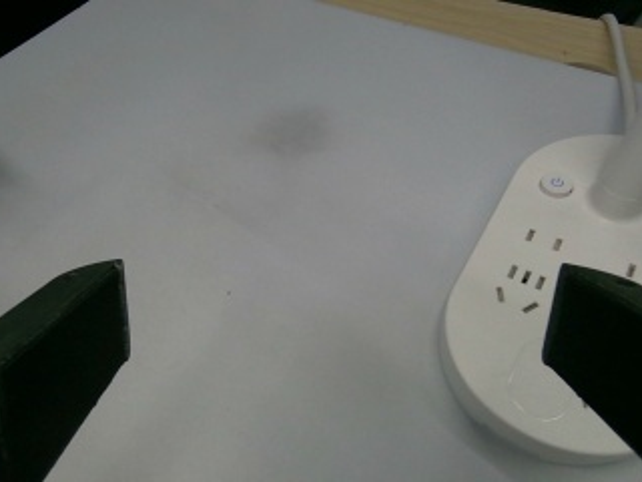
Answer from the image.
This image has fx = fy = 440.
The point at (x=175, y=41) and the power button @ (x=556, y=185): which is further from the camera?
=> The point at (x=175, y=41).
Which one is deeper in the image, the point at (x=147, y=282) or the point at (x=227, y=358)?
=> The point at (x=147, y=282).
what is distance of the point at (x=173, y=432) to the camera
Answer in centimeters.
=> About 22.6 cm.
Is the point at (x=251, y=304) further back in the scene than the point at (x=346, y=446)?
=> Yep.
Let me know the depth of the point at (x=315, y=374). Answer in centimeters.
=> About 23.3 cm.
